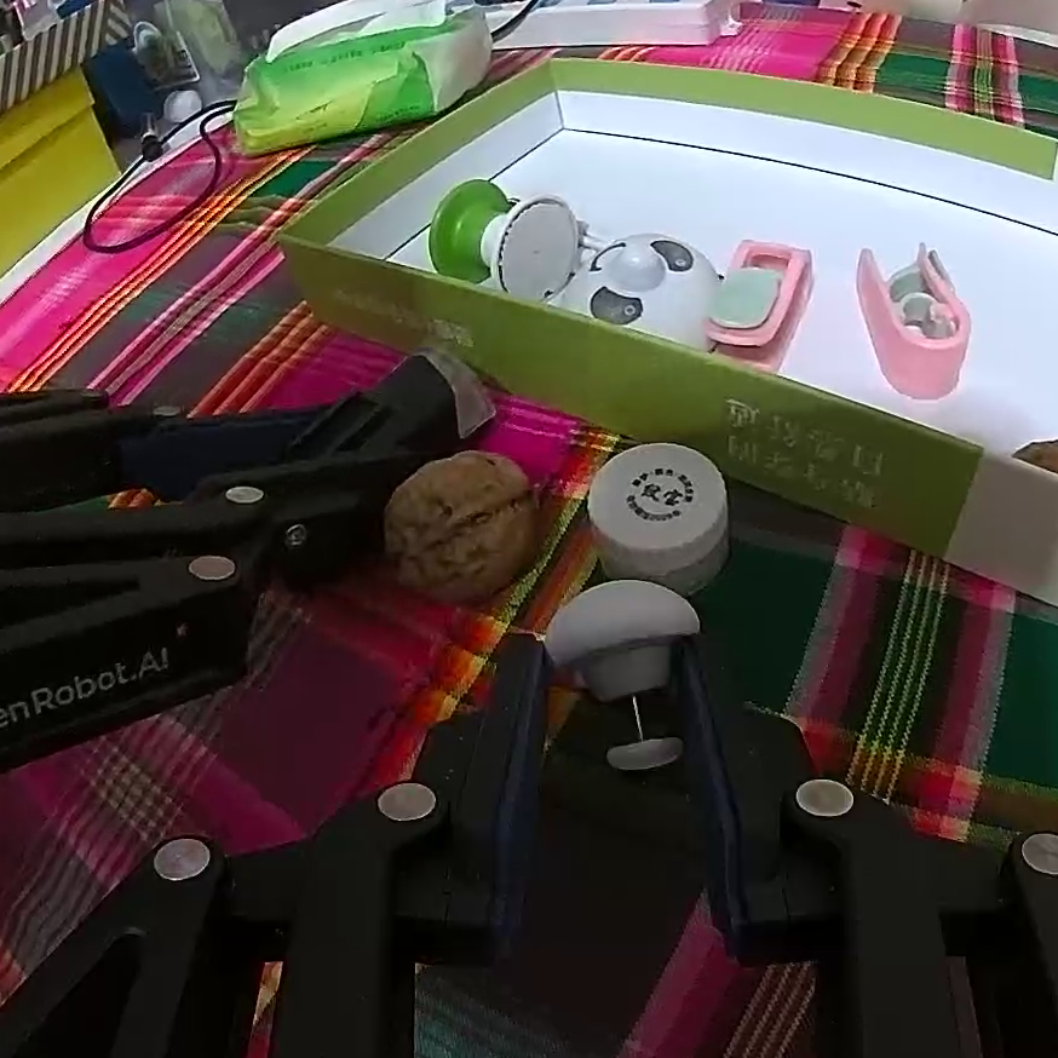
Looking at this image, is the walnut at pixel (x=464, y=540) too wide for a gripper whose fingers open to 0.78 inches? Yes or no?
Yes.

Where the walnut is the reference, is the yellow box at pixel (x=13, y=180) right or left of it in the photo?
Left.

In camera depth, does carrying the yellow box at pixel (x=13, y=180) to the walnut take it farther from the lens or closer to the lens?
Closer.

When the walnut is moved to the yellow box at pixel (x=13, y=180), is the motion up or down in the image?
Up.

